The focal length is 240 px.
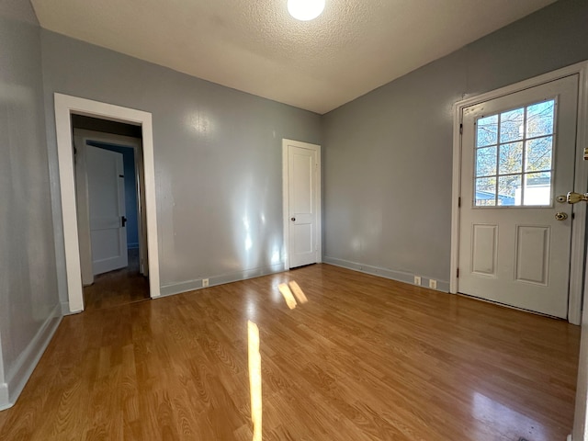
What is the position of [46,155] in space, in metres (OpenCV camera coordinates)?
(-2.31, -0.61, 2.21)

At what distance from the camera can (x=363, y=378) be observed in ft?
4.78

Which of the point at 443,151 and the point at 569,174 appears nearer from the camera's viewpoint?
the point at 569,174

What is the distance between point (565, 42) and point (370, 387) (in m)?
3.18

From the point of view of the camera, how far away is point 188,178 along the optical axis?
3047 millimetres

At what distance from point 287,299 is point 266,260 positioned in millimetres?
1153

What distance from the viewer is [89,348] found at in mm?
1808

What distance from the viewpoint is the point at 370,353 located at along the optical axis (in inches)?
67.2

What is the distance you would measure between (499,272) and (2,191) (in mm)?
4024

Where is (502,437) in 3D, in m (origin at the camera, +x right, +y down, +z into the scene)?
(0.93, 0.98, 1.06)

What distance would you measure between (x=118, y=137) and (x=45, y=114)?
1193mm

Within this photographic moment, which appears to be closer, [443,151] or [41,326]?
[41,326]

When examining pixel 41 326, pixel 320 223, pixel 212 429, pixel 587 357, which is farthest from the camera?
pixel 320 223

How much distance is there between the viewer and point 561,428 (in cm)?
109

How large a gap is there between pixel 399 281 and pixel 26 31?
4.50 metres

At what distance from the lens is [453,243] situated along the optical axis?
108 inches

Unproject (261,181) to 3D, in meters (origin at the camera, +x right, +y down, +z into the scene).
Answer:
(-0.51, -0.61, 3.69)

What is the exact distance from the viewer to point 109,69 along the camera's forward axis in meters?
2.54

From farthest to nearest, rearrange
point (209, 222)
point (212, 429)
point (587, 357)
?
point (209, 222) > point (212, 429) > point (587, 357)

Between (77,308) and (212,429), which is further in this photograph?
(77,308)

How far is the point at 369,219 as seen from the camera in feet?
12.0

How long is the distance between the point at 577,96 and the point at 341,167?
2630 mm

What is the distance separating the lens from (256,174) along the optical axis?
3.64 metres
